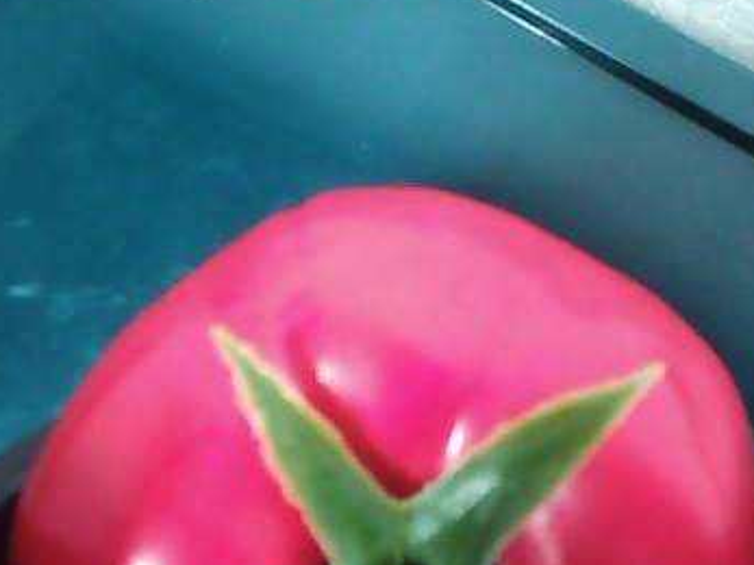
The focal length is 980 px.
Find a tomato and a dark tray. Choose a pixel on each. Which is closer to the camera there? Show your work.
Tomato: at (409, 329), depth ≈ 9.6 cm
Dark tray: at (187, 16), depth ≈ 16.6 cm
Depths: 9.6 < 16.6
Closer to the camera: tomato
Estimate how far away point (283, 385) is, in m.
0.094
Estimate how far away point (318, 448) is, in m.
0.091
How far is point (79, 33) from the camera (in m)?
0.167
